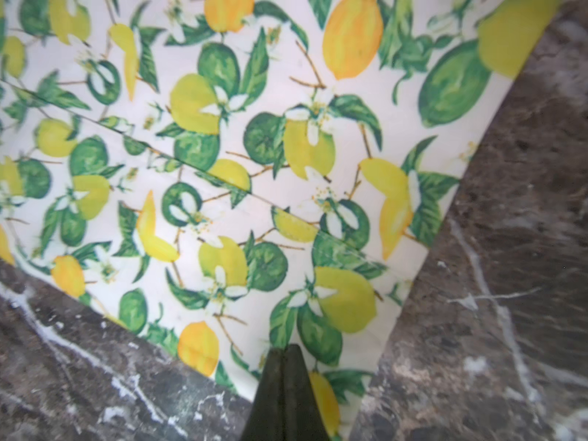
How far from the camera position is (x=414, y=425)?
4.69 inches

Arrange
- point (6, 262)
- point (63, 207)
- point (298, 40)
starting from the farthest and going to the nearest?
point (6, 262)
point (63, 207)
point (298, 40)

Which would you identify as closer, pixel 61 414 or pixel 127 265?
pixel 127 265

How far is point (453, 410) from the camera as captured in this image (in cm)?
11.5

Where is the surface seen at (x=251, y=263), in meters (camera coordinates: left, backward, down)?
(0.020, -0.112, 0.018)

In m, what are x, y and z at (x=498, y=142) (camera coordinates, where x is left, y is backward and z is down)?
(-0.078, -0.098, -0.028)

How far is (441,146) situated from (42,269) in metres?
0.209

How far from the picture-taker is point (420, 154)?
99 mm

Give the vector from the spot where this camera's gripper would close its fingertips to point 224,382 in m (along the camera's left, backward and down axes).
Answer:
(0.033, -0.039, 0.032)

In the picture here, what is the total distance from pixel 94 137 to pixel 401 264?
0.153m

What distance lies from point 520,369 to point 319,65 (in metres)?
0.143

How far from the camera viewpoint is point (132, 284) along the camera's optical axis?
0.124 metres

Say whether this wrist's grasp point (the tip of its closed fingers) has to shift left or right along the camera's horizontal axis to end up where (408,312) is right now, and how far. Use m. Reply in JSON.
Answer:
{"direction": "right", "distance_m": 0.056}

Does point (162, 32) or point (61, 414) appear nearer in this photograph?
point (162, 32)

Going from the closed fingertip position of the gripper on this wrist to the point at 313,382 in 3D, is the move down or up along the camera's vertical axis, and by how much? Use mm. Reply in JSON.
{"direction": "down", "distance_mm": 22}

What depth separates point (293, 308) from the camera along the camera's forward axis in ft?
0.372

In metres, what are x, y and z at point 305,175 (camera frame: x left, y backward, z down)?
(-0.005, -0.104, -0.018)

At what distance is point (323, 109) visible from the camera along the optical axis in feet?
0.325

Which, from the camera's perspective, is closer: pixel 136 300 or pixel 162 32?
pixel 162 32

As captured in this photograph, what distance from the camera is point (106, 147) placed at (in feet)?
0.378

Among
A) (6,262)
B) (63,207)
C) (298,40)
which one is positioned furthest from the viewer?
(6,262)

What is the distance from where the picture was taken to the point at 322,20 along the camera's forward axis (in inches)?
3.75

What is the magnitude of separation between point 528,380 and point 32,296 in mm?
284

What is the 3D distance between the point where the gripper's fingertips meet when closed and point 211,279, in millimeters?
47

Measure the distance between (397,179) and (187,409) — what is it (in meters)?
0.167

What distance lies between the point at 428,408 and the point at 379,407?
0.022 metres

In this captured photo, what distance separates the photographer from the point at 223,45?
0.335 ft
